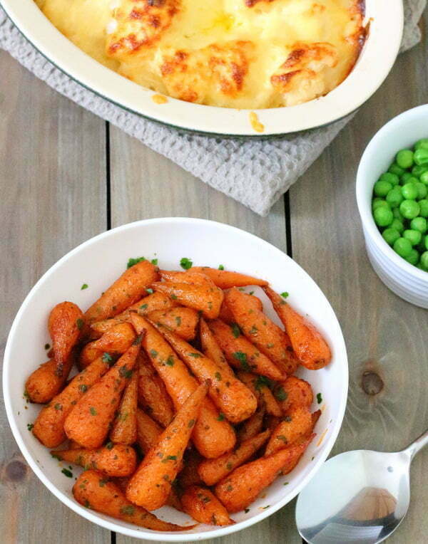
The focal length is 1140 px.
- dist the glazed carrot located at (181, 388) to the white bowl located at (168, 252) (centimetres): 11.6
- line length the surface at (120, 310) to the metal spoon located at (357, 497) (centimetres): 20.1
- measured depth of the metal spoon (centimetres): 75.9
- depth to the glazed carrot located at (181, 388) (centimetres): 70.3
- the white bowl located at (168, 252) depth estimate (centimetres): 78.1
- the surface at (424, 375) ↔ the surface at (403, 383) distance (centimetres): 1.7
